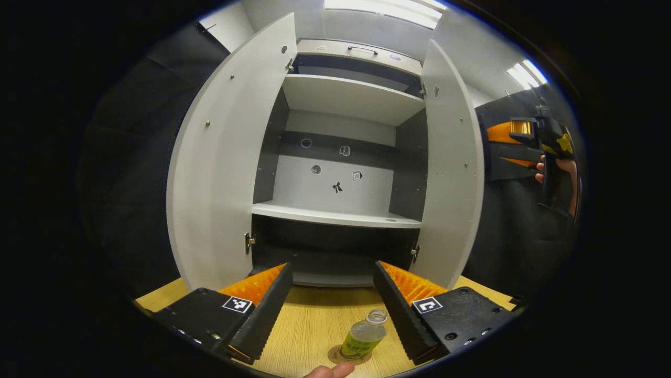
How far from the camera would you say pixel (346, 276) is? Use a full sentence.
Along the camera's viewing axis, pixel (346, 276) is 429 millimetres out.
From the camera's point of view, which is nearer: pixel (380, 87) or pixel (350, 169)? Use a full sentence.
For pixel (380, 87) versus pixel (350, 169), closer to the camera is pixel (380, 87).
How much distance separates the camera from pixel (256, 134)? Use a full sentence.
From where the picture was taken, pixel (256, 134) is about 293 millimetres away.
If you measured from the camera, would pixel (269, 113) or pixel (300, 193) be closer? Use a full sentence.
Of pixel (269, 113) and pixel (300, 193), nearest the camera position is pixel (269, 113).
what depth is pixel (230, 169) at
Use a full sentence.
In camera coordinates, pixel (230, 169) has a depth of 226 millimetres.
